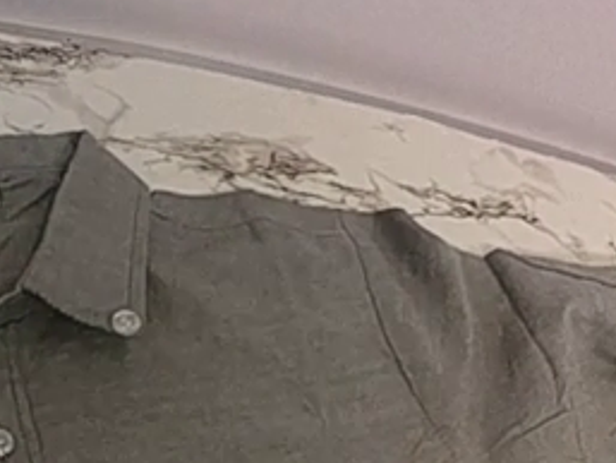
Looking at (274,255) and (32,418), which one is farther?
(274,255)

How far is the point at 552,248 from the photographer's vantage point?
19.68 inches

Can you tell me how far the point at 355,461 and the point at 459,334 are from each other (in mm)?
91

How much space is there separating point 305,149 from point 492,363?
16.2 cm

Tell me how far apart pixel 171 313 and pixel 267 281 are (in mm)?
52

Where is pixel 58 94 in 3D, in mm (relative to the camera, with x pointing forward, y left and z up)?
(425, 135, 76)

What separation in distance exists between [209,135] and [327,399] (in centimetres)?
16.6

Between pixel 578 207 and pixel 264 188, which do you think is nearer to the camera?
pixel 264 188

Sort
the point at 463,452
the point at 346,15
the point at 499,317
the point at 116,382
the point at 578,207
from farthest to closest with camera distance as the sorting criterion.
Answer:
the point at 578,207 > the point at 346,15 > the point at 499,317 > the point at 463,452 > the point at 116,382

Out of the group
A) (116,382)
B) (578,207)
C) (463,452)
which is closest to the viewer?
(116,382)

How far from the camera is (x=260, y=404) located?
349mm

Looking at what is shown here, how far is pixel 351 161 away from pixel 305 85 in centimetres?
8.0

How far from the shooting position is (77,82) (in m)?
0.436

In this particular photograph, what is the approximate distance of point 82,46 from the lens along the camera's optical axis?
455mm

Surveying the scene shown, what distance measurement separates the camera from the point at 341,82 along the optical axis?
534mm

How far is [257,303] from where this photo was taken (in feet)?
1.245

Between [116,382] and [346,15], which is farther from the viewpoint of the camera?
[346,15]

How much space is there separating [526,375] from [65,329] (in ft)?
0.745

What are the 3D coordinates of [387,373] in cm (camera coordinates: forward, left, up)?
(38.6, -3.9, -6.8)

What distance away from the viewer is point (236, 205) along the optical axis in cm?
41.2

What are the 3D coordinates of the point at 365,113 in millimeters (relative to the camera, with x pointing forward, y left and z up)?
(508, -37, 74)

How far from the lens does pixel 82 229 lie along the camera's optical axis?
1.135 ft

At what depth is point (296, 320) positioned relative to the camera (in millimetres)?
383
